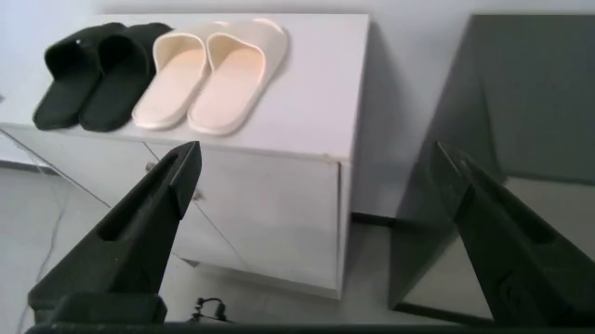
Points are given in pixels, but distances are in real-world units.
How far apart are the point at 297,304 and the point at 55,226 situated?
1.017 m

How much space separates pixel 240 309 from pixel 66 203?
849 millimetres

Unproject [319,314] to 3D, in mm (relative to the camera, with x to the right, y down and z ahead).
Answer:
(75, 504, 1021)

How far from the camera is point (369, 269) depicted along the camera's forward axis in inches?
41.76

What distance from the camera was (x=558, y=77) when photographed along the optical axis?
40.3 centimetres

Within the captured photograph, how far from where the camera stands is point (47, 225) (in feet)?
3.991

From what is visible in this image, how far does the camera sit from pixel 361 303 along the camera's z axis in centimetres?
102.3

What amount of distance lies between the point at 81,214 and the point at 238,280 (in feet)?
2.322

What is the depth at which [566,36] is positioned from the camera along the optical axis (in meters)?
0.441

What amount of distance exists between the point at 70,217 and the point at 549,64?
1.540 meters

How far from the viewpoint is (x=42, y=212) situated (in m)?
1.237

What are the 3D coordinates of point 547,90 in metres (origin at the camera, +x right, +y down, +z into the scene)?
(0.324, -0.097, 0.392)

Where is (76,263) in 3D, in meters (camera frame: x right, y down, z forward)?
(-0.050, 0.022, 0.068)

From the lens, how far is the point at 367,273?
1.056m

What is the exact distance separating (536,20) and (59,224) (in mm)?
1590

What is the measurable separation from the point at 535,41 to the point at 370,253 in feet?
2.673

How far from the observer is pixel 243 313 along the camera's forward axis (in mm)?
1042

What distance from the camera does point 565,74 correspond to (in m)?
0.405
